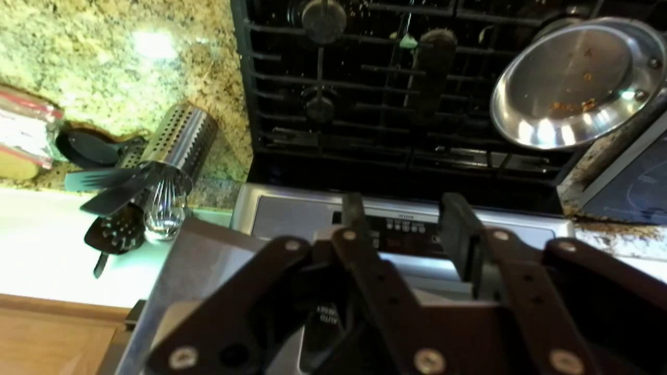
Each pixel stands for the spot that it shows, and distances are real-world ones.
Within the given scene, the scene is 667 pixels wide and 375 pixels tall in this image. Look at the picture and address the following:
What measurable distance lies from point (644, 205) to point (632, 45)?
49.8 cm

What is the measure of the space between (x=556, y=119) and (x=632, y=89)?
123mm

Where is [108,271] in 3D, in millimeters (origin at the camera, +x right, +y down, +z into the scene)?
(-531, 193, 894)

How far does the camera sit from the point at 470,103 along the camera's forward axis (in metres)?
0.778

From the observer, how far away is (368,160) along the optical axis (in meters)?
0.928

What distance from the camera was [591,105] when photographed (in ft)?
2.367

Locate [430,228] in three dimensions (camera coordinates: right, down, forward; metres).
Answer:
(0.206, 0.087, 0.834)

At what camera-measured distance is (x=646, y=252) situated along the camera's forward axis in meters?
1.022

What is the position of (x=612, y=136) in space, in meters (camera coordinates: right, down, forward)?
(0.604, -0.114, 0.835)

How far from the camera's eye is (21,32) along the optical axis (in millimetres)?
764

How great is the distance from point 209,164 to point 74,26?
412 millimetres

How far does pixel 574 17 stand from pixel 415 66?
0.875 ft

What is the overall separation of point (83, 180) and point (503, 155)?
885 mm

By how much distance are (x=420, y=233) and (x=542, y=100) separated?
1.164ft

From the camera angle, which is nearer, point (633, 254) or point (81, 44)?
point (81, 44)

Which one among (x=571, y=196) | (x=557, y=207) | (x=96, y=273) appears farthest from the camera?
(x=571, y=196)

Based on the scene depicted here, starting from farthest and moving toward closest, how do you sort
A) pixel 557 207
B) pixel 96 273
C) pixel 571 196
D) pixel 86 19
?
pixel 571 196 > pixel 557 207 > pixel 96 273 > pixel 86 19

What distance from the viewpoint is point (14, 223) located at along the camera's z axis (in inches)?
38.03

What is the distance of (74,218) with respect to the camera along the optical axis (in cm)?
98.0

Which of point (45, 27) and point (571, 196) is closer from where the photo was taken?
point (45, 27)

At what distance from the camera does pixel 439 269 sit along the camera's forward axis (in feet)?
2.587

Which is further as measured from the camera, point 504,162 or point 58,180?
point 58,180

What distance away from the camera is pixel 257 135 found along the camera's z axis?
35.48 inches
